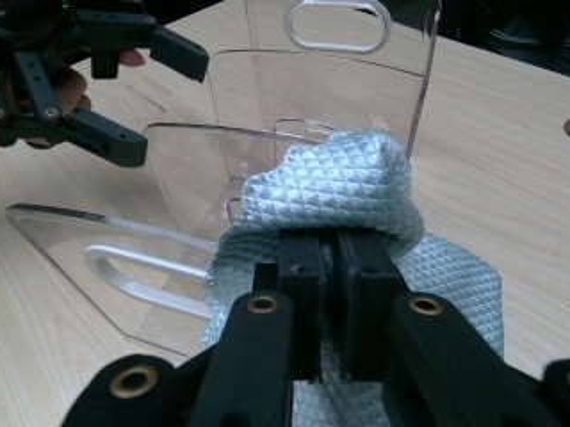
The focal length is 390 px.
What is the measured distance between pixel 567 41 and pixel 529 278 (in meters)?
2.01

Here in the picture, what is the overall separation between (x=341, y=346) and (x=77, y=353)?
23.7 centimetres

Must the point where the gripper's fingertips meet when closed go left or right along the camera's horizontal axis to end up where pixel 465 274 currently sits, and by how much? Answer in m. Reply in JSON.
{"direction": "right", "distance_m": 0.045}

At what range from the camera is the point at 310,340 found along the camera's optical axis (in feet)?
0.25

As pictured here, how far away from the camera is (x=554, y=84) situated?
1.368ft

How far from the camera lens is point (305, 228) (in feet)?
0.32

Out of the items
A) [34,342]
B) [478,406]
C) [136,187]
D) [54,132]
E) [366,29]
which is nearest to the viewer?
[478,406]

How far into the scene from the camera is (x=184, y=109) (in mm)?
433

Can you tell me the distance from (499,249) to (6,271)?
38.1 cm

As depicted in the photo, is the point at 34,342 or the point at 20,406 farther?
the point at 34,342

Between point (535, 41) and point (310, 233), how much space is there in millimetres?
2064

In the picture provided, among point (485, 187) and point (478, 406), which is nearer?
point (478, 406)

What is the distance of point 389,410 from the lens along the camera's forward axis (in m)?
0.07

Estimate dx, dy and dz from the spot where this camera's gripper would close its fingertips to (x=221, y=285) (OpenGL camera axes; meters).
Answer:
(-0.027, -0.012, -0.001)

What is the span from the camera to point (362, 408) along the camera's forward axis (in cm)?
8.4

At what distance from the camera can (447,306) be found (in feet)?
0.23

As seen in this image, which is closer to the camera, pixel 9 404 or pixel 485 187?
pixel 9 404

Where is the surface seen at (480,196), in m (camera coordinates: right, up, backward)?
(0.162, 0.014, -0.321)

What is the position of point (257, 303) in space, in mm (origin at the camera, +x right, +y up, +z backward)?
(-5, -17, -71)

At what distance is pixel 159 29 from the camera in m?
0.25

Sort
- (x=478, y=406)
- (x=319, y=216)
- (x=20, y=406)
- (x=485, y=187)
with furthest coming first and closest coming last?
(x=485, y=187) > (x=20, y=406) > (x=319, y=216) > (x=478, y=406)

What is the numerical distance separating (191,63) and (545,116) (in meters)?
0.35

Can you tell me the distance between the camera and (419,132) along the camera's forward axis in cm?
38.0

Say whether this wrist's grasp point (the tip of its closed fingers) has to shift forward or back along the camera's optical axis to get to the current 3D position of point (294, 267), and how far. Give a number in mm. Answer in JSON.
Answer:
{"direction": "back", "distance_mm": 34}

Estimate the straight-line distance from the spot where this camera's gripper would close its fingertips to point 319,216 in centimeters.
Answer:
2.2

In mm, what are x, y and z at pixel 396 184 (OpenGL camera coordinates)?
(28, 7, -96)

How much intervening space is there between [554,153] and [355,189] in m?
0.35
